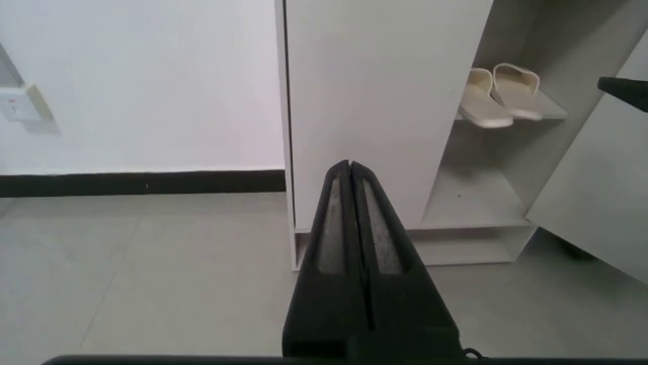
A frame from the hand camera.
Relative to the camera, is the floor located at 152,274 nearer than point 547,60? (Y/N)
N.
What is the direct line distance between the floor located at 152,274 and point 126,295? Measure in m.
It's about 0.067 m.
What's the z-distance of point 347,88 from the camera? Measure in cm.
48.9 cm or so.
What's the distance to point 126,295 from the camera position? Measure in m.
Looks like 0.732 m.
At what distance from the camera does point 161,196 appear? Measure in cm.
93.7 cm.
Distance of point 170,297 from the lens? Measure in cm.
About 73.3 cm from the camera.
